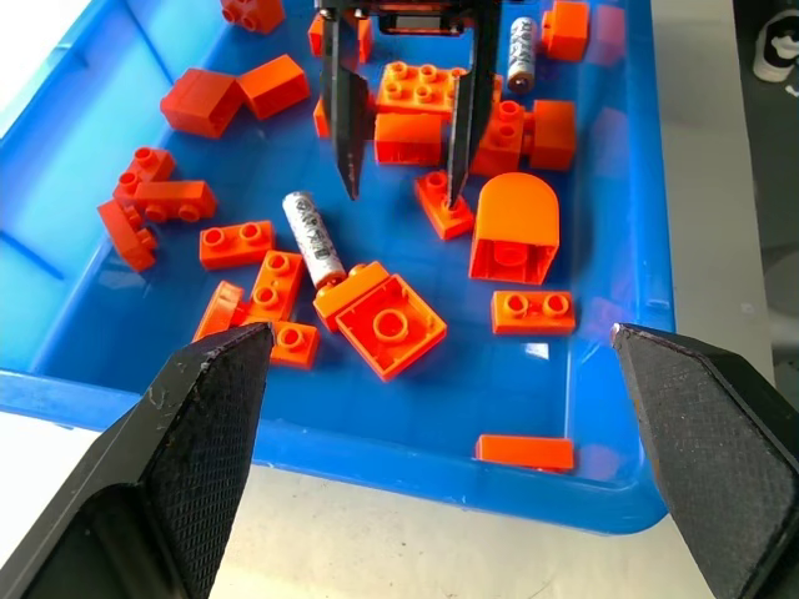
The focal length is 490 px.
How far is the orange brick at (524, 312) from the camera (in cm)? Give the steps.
Real span ≈ 3.1 cm
Edge pixels: (491, 312), (573, 312)
Span in pixels = 573 − 491 = 82 px
Distance from the camera = focal length × real span ÷ span in pixels = 490 × 3.1 ÷ 82 = 18.5 cm
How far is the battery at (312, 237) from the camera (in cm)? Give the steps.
Real span ≈ 1.2 cm
Edge pixels: (298, 244), (326, 232)
Span in pixels = √((326 − 298)² + (244 − 232)²) = 30 px
Distance from the camera = focal length × real span ÷ span in pixels = 490 × 1.2 ÷ 30 = 19.6 cm
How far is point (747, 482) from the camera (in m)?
0.062
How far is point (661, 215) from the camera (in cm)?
14.7
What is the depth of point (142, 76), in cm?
21.9
